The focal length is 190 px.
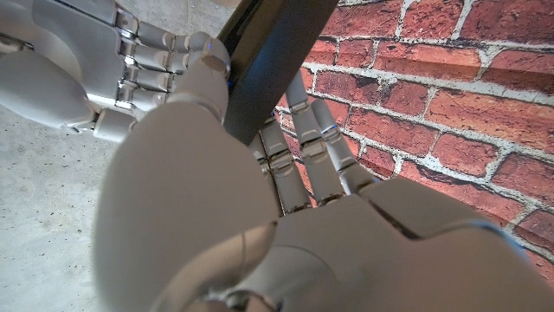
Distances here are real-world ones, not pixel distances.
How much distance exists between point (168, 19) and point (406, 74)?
27.34 inches

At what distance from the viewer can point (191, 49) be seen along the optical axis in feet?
0.582

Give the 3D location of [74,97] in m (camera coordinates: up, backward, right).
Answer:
(0.042, -0.139, -0.143)

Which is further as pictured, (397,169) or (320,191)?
(397,169)

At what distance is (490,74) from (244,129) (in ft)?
1.470

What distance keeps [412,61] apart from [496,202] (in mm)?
286

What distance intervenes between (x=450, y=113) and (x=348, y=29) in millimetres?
275

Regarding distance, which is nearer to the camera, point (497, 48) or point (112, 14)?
point (112, 14)

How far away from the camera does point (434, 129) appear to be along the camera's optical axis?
0.386 meters

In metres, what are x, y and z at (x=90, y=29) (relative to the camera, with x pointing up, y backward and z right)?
(0.102, -0.164, -0.155)

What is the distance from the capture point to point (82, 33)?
0.161m

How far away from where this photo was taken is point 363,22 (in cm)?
43.2

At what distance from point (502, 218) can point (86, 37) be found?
629mm

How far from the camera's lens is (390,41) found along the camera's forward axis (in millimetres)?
409

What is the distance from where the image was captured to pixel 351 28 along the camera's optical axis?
45.5 centimetres

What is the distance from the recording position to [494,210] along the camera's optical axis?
1.151ft

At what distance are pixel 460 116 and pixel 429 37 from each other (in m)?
0.148

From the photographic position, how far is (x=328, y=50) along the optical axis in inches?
20.26

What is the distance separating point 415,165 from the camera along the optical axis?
422 mm

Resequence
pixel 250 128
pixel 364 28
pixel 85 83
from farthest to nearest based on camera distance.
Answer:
pixel 364 28, pixel 85 83, pixel 250 128

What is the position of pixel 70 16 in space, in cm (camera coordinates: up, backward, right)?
(10.7, -15.6, -16.3)

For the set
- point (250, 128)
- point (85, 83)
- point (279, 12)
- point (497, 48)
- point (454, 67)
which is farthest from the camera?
point (454, 67)

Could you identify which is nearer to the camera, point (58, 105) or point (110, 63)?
point (58, 105)
